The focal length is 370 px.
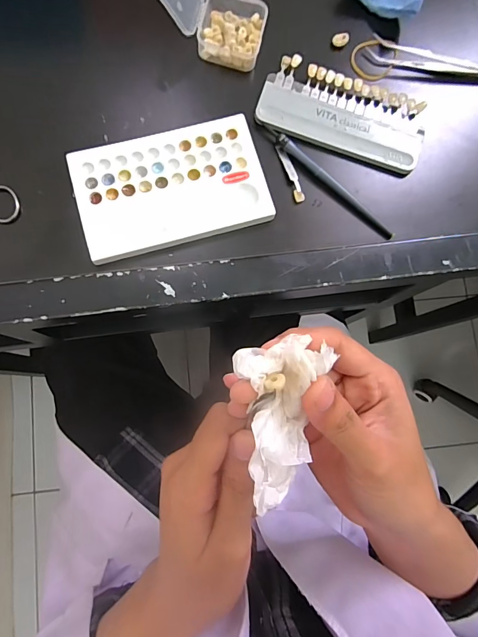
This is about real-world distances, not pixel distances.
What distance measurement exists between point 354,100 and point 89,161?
23.8 cm

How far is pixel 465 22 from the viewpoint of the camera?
1.259 feet

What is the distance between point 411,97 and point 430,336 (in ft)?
2.982

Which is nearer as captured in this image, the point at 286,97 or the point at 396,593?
the point at 396,593

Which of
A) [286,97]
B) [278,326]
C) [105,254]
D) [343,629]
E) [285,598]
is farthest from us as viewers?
[278,326]

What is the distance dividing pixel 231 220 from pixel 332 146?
11.4 centimetres

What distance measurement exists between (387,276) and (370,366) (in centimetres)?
15.3

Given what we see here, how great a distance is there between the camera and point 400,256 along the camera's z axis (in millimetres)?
326

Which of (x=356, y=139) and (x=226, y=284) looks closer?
(x=226, y=284)

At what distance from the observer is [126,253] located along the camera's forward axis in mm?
298

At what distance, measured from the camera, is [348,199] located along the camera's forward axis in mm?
329

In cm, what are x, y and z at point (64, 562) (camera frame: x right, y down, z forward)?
(-19.0, 26.6, 38.2)

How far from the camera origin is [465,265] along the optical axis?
1.084 ft

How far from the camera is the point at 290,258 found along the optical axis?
1.037ft

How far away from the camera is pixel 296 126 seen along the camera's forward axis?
33.2cm

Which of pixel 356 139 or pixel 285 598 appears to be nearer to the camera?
pixel 285 598

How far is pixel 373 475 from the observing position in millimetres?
175

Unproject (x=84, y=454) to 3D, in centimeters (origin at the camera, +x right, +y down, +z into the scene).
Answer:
(-17.1, 14.9, 39.2)

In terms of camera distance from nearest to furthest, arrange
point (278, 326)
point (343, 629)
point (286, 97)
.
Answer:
1. point (343, 629)
2. point (286, 97)
3. point (278, 326)

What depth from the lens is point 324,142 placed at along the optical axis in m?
0.335

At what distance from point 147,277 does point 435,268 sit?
242 mm

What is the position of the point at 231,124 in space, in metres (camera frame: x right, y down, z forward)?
(-0.007, -0.163, 0.321)

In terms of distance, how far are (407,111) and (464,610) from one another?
1.284 feet
